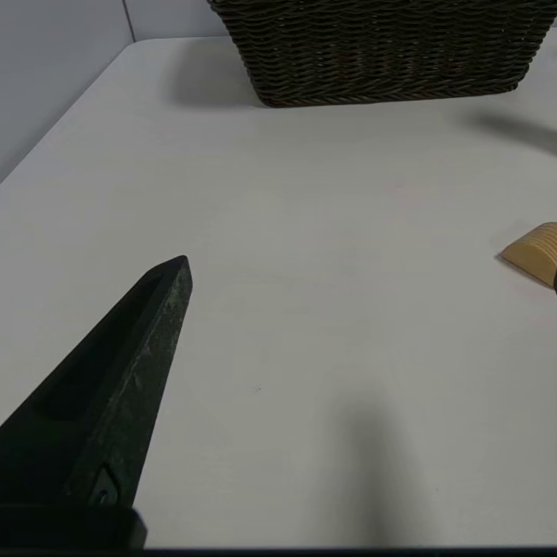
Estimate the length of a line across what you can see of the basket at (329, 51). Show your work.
True size: about 23.6 cm
Edge pixels: (240, 53), (534, 53)
Apparent size = 534 - 240 = 294 px
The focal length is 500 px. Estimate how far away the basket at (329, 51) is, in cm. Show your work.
Depth = focal length * true size / apparent size = 500 * 23.6 / 294 = 40.1 cm
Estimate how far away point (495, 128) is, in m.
0.388
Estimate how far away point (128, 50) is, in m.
0.559
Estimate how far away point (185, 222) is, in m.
0.315
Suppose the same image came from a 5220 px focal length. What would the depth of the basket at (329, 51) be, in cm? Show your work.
Depth = focal length * true size / apparent size = 5220 * 23.6 / 294 = 419.0 cm
